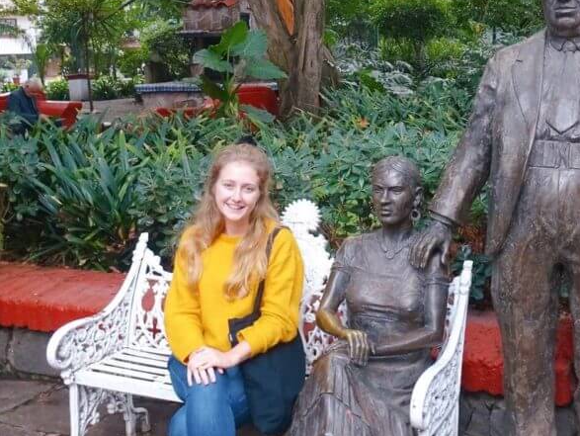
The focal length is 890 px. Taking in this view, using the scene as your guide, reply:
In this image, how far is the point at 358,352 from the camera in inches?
115

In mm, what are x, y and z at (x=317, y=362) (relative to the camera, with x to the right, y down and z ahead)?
(92, 478, 2930)

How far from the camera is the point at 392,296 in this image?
3067mm

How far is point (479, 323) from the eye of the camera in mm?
3632

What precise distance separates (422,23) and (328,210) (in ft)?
41.7

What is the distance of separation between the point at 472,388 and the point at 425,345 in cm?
66

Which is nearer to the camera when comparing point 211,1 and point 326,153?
point 326,153

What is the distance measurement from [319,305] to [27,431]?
5.50 feet

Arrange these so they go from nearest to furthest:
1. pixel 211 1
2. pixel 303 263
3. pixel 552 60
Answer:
pixel 552 60, pixel 303 263, pixel 211 1

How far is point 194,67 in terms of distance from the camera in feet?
52.9

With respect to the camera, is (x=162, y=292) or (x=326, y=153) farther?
(x=326, y=153)

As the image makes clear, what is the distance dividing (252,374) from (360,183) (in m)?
1.39

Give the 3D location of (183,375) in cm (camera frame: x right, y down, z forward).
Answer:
(-38, 56, 319)

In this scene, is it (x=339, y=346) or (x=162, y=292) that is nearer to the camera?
(x=339, y=346)

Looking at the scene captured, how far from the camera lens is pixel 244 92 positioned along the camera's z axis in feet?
30.4

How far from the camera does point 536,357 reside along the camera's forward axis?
3.06 metres

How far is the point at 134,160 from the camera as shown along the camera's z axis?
5.22m

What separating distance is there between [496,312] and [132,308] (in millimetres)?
1622

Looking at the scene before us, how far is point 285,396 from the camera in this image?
3.13m

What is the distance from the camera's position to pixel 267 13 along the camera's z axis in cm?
767

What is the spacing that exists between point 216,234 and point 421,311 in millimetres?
805

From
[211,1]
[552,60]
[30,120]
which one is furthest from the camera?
[211,1]

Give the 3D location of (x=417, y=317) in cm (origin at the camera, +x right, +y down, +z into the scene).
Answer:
(44, 35, 306)
